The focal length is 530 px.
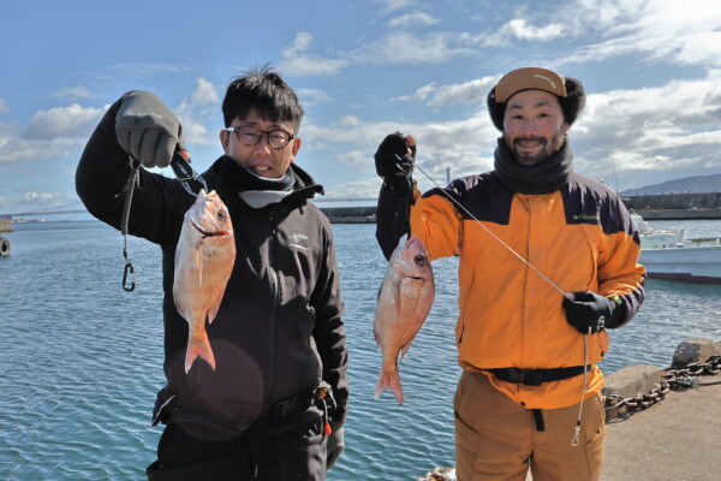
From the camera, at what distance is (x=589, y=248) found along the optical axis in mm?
3088

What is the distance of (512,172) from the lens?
3.08 metres

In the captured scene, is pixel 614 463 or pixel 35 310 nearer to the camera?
pixel 614 463

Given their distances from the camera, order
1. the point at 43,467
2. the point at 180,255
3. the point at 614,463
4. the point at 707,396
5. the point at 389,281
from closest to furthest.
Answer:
1. the point at 180,255
2. the point at 389,281
3. the point at 614,463
4. the point at 707,396
5. the point at 43,467

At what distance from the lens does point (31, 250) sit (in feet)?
175

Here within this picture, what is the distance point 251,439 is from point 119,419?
7.96 m

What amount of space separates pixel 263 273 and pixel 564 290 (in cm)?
170

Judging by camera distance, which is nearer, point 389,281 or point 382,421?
point 389,281

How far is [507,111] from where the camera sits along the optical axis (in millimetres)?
3176

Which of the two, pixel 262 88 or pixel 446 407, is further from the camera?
pixel 446 407

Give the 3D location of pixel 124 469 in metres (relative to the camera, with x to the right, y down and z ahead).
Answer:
(-3.42, 3.32, 7.69)

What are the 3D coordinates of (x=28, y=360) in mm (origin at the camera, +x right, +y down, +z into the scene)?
(-8087, 2910, 12914)

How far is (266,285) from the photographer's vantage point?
2643 millimetres

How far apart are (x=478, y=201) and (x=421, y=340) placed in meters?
10.6

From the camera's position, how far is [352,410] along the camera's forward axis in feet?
30.3

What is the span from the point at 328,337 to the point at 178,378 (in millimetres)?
936

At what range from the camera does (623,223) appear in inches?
127

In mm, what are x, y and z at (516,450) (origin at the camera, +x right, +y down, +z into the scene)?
(868, 1170, 2961)

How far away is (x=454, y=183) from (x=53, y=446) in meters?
8.30

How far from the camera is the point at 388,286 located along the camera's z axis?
8.82ft

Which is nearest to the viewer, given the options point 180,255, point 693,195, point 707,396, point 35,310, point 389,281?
point 180,255

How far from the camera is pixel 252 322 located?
2.60 meters

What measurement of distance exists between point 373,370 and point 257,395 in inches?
336
